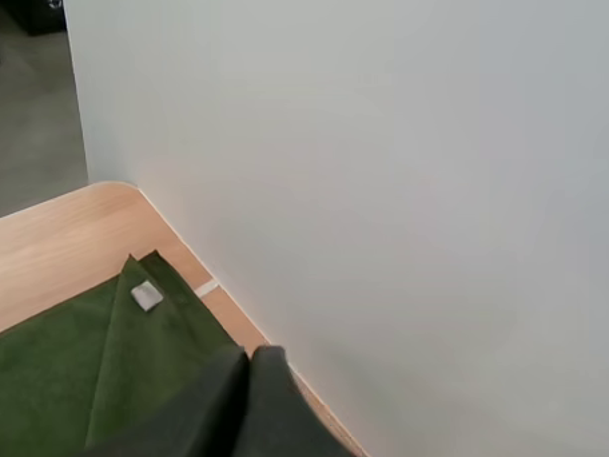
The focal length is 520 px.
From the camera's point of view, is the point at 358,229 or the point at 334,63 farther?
the point at 358,229

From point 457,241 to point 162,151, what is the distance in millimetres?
393

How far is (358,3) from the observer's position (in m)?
0.310

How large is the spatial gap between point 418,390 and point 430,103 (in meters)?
0.250

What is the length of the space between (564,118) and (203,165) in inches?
14.80

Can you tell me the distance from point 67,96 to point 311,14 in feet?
5.639

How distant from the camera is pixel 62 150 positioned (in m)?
1.643

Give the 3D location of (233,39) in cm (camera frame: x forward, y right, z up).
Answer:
(41.7, -5.8, 15.3)

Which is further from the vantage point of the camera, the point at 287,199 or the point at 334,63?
the point at 287,199

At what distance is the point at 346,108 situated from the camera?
357mm

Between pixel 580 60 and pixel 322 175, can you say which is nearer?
pixel 580 60

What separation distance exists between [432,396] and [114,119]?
51.3cm

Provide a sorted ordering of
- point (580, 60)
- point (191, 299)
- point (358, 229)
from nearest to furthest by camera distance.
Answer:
point (580, 60) < point (358, 229) < point (191, 299)

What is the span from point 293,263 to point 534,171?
10.59 inches

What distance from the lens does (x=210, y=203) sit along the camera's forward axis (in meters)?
0.572

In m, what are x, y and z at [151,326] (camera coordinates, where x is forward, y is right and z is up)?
(0.580, -0.170, -0.110)

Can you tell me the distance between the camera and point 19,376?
51.3cm

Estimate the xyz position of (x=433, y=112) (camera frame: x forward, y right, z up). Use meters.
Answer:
(0.305, 0.076, 0.069)

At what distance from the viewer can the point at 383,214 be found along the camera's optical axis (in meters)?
0.374

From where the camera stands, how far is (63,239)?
0.631 meters

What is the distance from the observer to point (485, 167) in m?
0.295

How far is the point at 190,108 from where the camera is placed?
0.515 m

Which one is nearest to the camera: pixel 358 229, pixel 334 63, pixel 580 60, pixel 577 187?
pixel 580 60
